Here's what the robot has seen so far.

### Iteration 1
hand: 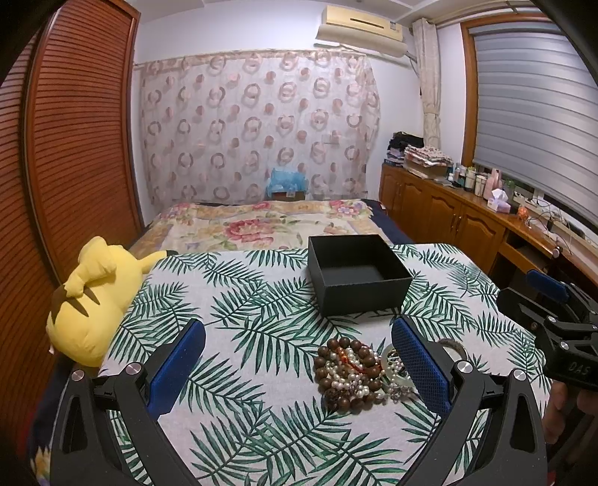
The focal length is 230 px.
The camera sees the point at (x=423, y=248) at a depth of 469 mm.
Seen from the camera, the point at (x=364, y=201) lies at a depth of 1569 mm.
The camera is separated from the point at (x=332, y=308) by 296 mm.
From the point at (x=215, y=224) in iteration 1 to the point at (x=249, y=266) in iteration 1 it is 958 mm.
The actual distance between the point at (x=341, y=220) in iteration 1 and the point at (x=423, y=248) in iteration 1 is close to 910 mm.

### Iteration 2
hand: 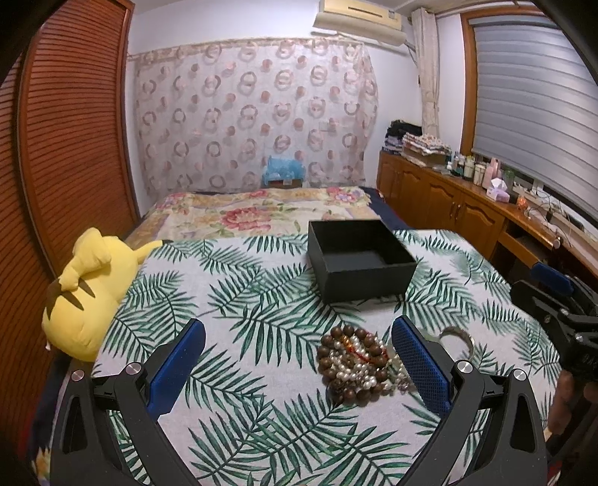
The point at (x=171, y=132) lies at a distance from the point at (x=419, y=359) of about 2287 mm.
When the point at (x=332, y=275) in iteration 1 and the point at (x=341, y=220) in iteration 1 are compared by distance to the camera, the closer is the point at (x=332, y=275) in iteration 1.
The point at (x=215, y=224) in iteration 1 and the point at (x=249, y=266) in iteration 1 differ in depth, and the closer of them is the point at (x=249, y=266) in iteration 1.

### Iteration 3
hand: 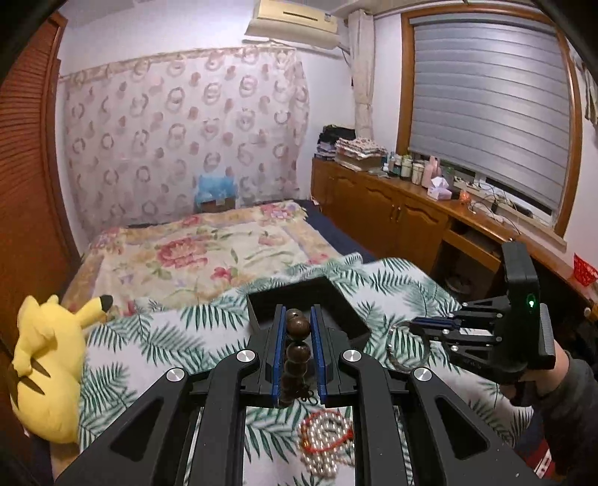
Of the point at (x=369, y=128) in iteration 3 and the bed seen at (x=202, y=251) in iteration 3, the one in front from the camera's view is the bed seen at (x=202, y=251) in iteration 3.
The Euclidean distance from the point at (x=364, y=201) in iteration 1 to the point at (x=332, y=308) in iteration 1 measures 1415 mm.

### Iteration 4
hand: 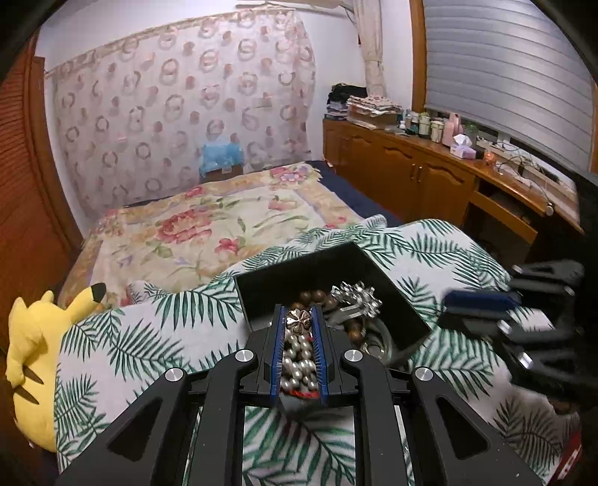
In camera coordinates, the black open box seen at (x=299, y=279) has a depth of 229 mm.

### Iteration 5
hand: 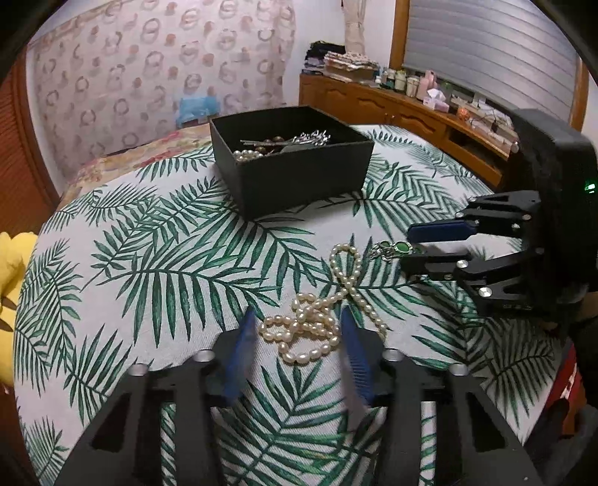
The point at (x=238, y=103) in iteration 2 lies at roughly 1657 mm from the camera.
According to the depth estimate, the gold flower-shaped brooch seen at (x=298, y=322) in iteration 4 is 207 mm from the camera.
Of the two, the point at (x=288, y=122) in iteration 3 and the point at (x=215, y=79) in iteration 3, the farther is the point at (x=288, y=122) in iteration 3.
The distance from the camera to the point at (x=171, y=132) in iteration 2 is 1642 mm.
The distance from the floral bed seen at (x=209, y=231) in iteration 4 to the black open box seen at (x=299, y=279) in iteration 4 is 753 mm.
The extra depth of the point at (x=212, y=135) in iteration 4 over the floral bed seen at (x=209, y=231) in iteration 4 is 752 mm.
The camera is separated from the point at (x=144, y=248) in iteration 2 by 623 mm.
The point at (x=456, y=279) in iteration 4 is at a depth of 264 mm.
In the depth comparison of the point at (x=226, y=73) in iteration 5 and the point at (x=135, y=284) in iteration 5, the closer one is the point at (x=135, y=284) in iteration 5.
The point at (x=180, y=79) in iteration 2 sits 1391 mm from the camera.
